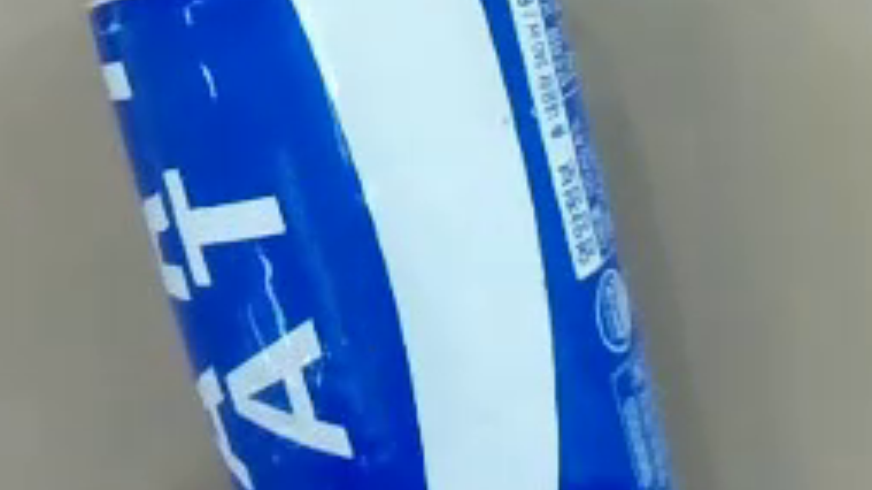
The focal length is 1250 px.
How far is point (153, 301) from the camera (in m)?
0.17
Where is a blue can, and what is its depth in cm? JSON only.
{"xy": [339, 74], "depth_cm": 11.8}
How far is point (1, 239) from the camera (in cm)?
16.9
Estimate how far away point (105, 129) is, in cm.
16.8
